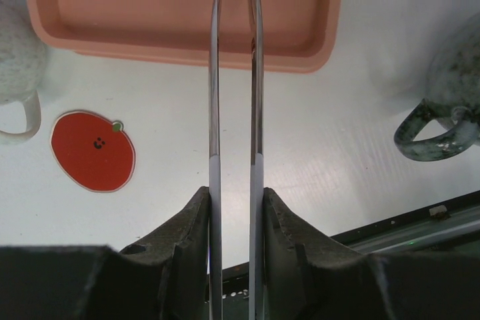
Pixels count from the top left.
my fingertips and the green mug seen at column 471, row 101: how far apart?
14.8 cm
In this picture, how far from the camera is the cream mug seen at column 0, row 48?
20.0 cm
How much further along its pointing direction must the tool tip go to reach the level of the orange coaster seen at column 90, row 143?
10.9 cm
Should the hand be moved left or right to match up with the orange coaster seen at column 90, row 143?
Left
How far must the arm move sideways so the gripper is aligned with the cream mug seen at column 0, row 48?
Left 16.8 cm
